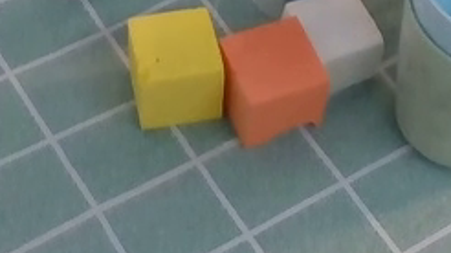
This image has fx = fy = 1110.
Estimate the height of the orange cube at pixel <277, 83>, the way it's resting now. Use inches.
1.5 in.
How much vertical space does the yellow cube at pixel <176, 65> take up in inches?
1.5 in.
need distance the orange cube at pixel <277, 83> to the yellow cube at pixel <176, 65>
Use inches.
1.6 in.
